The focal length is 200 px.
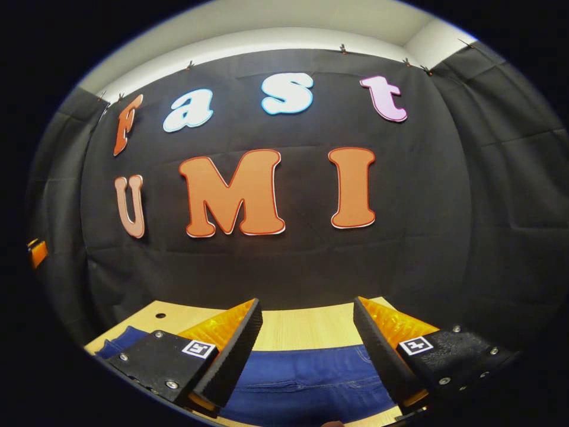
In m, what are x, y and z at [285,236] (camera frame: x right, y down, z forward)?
(0.004, 0.082, 0.584)

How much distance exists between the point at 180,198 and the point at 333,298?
673 mm

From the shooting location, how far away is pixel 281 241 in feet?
1.92

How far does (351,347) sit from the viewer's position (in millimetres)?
359

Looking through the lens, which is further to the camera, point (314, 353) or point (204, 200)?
point (204, 200)

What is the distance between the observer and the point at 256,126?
58.6cm

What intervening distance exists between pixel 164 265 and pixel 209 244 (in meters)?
0.25

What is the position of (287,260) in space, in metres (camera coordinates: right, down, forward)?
(0.009, 0.171, 0.592)

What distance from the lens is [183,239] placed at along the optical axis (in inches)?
23.61

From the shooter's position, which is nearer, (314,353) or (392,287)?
(314,353)

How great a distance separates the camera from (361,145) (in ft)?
1.89

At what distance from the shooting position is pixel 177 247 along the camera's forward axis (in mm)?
603

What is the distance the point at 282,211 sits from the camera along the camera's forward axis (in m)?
0.58

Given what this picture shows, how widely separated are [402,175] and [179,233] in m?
0.83

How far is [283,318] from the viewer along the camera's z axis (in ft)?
1.86

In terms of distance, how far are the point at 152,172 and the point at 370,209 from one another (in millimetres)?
818

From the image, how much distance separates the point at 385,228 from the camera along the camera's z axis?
0.58 m

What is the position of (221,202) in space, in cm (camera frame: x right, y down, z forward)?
(-19.8, -4.0, 57.5)

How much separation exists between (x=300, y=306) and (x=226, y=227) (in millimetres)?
412

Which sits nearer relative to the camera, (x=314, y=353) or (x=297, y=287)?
(x=314, y=353)

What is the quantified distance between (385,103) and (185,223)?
36.82 inches
